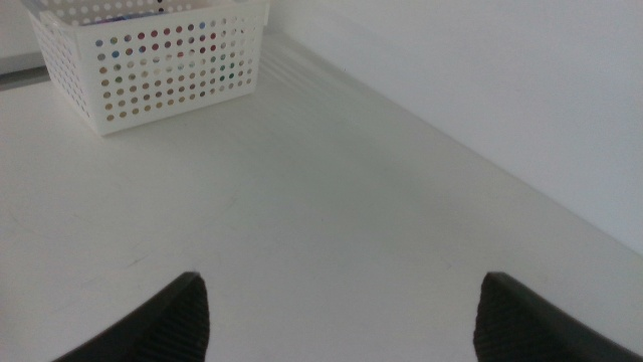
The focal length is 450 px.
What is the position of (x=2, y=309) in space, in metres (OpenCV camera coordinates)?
(-0.265, 0.107, 0.377)

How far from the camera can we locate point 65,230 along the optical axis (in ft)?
1.48

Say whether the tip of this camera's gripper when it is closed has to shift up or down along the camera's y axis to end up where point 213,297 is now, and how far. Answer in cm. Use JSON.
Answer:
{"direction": "down", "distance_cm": 7.5}

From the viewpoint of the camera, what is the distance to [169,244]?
45.6cm

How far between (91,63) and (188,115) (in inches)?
6.20

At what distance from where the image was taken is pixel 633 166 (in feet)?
1.72

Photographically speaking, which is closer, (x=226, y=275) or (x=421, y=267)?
(x=226, y=275)

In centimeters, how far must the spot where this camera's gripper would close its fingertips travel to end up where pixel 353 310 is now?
32.7

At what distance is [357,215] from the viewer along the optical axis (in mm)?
529

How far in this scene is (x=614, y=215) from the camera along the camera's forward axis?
56.1 cm

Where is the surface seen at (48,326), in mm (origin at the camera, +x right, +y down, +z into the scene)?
(-223, 119, 373)

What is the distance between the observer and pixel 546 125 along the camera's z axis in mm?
581

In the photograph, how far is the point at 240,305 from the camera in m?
0.42

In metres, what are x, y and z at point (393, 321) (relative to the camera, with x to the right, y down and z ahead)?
(0.068, 0.133, 0.430)

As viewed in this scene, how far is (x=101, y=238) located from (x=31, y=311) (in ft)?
0.29

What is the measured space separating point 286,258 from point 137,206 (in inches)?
6.76

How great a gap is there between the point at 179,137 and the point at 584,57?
49.4 cm

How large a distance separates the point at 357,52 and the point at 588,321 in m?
0.53

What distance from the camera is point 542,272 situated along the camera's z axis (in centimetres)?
50.7

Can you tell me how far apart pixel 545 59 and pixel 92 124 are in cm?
55.2

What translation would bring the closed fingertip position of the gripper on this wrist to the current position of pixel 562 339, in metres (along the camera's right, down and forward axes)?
(0.037, -0.003, -0.036)

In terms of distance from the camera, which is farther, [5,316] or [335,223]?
[335,223]

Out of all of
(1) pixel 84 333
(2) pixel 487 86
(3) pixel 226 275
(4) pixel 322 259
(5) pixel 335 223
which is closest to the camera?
(1) pixel 84 333

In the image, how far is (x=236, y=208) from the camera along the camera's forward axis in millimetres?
507

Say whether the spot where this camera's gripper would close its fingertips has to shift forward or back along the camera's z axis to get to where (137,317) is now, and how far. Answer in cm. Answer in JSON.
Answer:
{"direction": "back", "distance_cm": 2.8}

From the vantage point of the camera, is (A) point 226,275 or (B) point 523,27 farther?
(B) point 523,27

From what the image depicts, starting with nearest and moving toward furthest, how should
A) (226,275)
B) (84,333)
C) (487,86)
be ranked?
1. (84,333)
2. (226,275)
3. (487,86)
